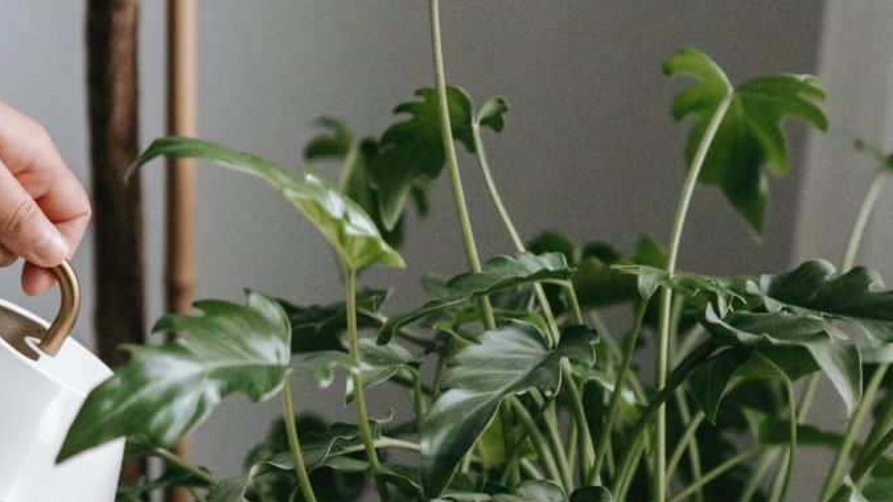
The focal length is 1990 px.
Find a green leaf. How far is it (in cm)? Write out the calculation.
Pixel: (296, 192)
Edge pixels: (165, 138), (402, 263)
Apparent span = √((402 − 165)² + (263 − 138)²) = 268 px
Physical span ≈ 10.0 cm
Distance = focal length × physical span ÷ apparent span = 1990 × 10.0 ÷ 268 = 74.3 cm
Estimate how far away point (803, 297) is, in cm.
85.4
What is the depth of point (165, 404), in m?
0.692
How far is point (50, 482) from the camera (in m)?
0.807
